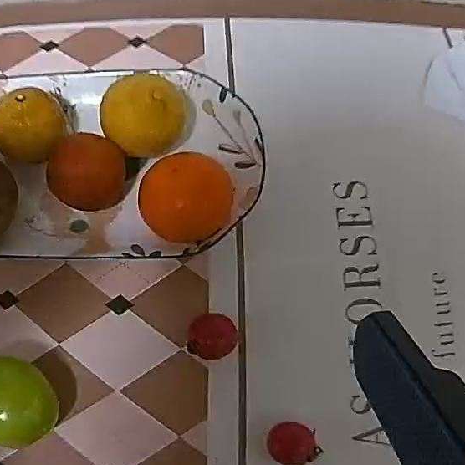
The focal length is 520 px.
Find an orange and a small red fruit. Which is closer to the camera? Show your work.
Orange: pixel (188, 188), depth: about 32.8 cm
Small red fruit: pixel (290, 441), depth: about 28.0 cm
Compare the depths: 28.0 < 32.8
Closer to the camera: small red fruit
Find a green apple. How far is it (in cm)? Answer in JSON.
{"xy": [12, 400], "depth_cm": 27.8}
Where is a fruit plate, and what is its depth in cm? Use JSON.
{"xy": [221, 124], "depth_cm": 40.1}
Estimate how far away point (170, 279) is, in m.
0.36
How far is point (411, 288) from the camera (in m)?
0.34
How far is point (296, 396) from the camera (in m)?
0.31
